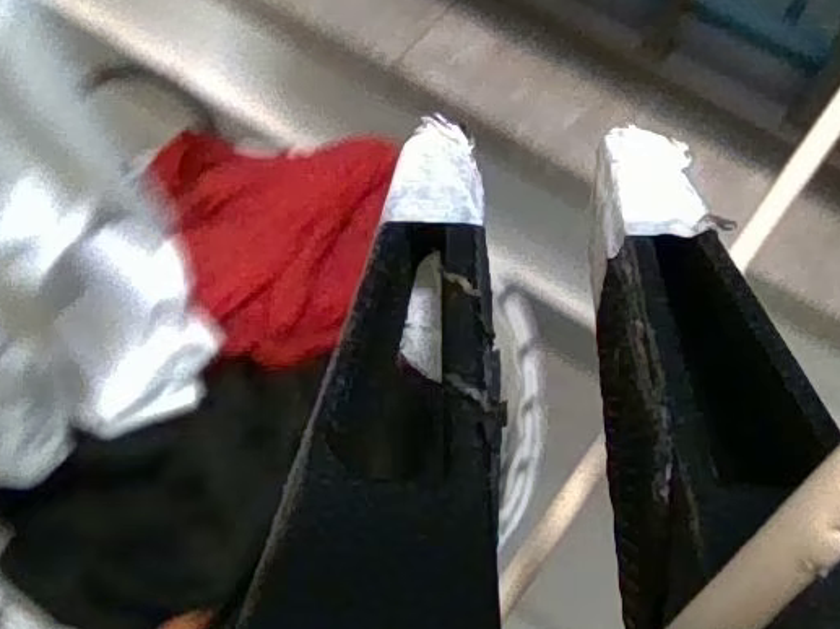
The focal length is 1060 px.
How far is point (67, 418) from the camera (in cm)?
61.7
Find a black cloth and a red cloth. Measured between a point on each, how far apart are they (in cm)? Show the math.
Black cloth: at (143, 522), depth ~ 63.6 cm
Red cloth: at (273, 213), depth ~ 68.5 cm
Gap across the image ~ 19.9 cm
Depth gap = 68.5 - 63.6 = 4.9 cm
Straight-line distance = sqrt(gap across the image**2 + depth gap**2) = sqrt(19.9**2 + 4.9**2) = 20.5 cm
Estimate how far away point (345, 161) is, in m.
0.71
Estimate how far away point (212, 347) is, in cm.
64.2
